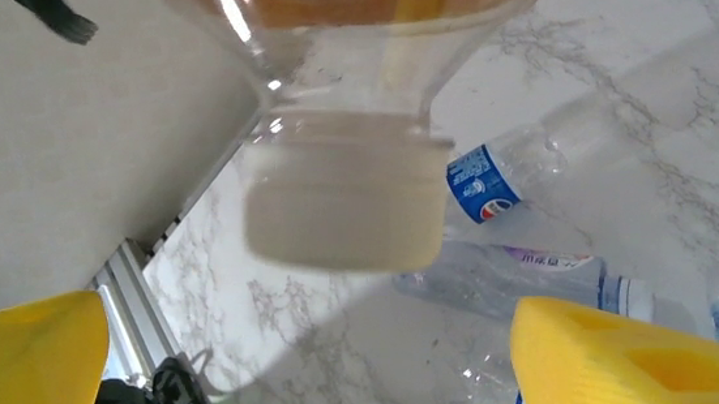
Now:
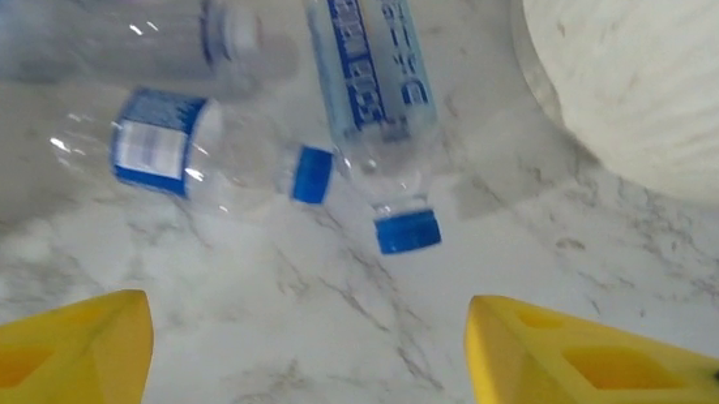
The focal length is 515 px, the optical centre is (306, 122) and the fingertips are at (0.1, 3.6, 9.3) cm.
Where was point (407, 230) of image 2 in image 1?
out of view
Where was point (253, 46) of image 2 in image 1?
[647, 318]
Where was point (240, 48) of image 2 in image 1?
[635, 321]
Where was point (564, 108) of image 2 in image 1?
out of view
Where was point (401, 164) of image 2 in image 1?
out of view
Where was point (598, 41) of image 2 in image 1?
out of view
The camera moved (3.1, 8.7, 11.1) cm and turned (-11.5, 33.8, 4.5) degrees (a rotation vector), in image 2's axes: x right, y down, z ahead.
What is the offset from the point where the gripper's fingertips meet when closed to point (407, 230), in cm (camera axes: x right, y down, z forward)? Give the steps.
Same point in image 1: out of view, so can't triangulate
Depth: about 26.0 cm
Right of the camera = (x - centre x) * depth / focal length = (407 - 306) * 26.0 / 515 = 5.1 cm
Down from the camera = (y - centre y) * depth / focal length = (230 - 122) * 26.0 / 515 = 5.5 cm
From the fingertips = (right, down, depth) - fingertips = (5.1, 5.5, 26.0) - (0.1, 3.6, 9.3) = (5.0, 1.9, 16.7) cm
Is that point where the fingertips would close? no
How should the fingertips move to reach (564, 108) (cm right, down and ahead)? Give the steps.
Same point in image 1: out of view, so can't triangulate
Depth: about 28.0 cm
Right of the camera = (x - centre x) * depth / focal length = (564 - 306) * 28.0 / 515 = 14.0 cm
Down from the camera = (y - centre y) * depth / focal length = (108 - 122) * 28.0 / 515 = -0.8 cm
From the fingertips = (right, down, depth) - fingertips = (14.0, -0.8, 28.0) - (0.1, 3.6, 9.3) = (13.9, -4.4, 18.7) cm
Is that point where the fingertips would close? no
